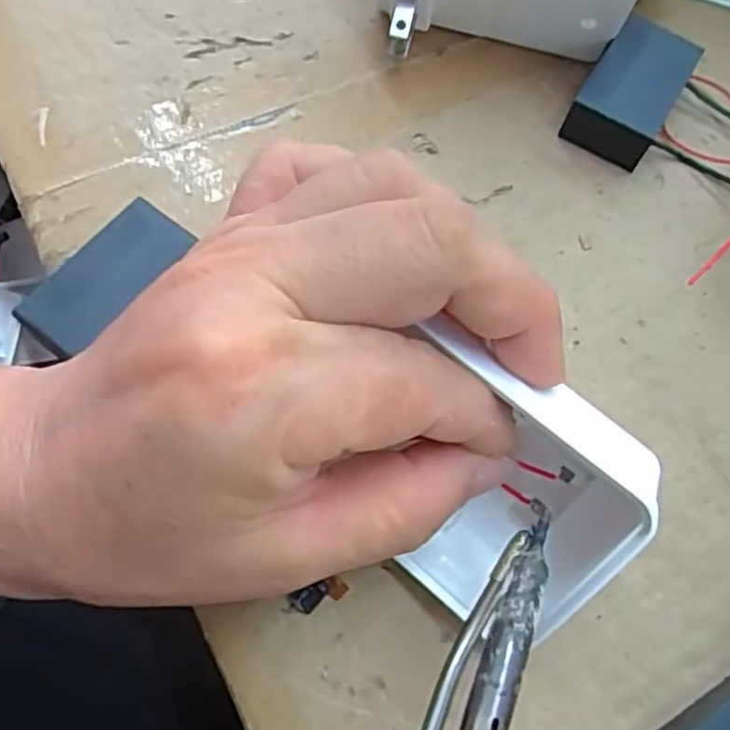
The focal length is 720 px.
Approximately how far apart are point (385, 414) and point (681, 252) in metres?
0.148

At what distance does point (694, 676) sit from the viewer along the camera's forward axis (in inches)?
7.03

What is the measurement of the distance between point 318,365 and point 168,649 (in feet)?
0.941

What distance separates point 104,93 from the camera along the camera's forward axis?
0.240m

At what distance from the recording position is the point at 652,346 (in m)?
0.215

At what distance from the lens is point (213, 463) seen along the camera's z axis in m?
0.118

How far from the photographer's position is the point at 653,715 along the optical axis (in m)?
0.175

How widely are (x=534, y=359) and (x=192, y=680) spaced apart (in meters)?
0.285

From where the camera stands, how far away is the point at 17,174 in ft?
0.743

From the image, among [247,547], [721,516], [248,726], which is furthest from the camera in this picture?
[721,516]

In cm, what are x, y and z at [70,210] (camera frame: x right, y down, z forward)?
(-9.1, -4.8, 22.1)

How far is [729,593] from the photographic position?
187 millimetres

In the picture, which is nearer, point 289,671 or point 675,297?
point 289,671

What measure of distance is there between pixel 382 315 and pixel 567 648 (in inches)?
4.13

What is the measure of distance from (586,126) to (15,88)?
0.191 m

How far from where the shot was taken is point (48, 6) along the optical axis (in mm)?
252

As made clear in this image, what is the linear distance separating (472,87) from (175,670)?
0.979 feet

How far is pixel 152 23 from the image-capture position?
253 mm

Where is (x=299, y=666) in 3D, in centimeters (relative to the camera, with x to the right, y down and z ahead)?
(-1.6, 7.3, 17.5)

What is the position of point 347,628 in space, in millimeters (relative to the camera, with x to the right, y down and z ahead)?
(-4, 66, 179)

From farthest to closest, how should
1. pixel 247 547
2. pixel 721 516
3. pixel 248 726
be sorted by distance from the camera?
pixel 721 516
pixel 248 726
pixel 247 547

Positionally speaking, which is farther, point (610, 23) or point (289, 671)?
point (610, 23)

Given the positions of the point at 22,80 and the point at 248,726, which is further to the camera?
the point at 22,80
